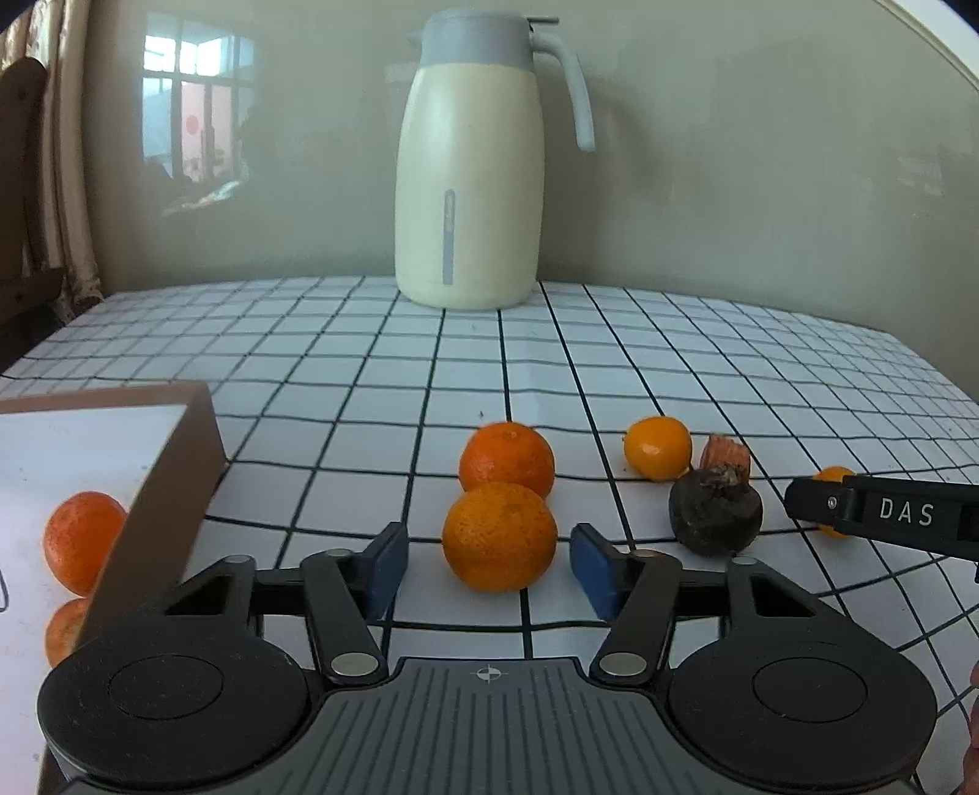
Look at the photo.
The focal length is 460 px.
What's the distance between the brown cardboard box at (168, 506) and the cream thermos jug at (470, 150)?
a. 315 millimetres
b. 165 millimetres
a
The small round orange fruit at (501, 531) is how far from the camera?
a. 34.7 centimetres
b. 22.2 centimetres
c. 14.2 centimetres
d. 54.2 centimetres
c
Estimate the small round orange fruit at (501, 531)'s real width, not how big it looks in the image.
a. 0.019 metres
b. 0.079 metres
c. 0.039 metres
c
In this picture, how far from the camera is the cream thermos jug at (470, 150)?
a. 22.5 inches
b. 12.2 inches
b
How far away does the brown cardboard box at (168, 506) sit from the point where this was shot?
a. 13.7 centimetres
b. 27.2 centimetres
a
